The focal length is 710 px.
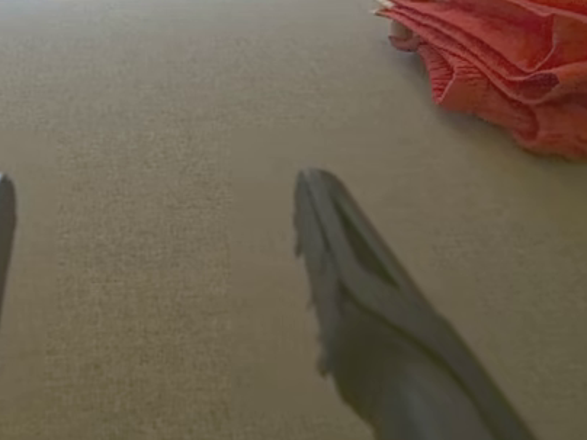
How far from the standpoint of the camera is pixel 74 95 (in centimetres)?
35.7

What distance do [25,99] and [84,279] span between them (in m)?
0.135

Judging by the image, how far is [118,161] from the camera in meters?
0.317

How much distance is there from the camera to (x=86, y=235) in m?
0.278

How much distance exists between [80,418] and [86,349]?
0.025 meters

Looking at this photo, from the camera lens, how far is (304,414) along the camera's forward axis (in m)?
0.243

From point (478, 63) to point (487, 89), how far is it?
0.014 metres

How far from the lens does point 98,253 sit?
27.4cm

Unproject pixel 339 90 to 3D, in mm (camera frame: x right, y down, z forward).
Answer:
(24, -70, 390)

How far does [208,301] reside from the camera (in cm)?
26.7

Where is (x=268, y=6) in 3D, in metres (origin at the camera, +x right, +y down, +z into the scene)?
(-0.017, -0.147, 0.485)

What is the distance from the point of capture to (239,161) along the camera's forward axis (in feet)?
1.080

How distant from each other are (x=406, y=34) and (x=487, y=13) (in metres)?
0.063

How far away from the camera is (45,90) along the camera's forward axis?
1.168ft

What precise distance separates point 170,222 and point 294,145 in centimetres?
8.1

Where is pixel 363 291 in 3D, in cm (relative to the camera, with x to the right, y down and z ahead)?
(0.8, 0.8, 8.6)

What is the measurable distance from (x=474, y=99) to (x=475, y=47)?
0.026m

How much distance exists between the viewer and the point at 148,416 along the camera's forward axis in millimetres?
231
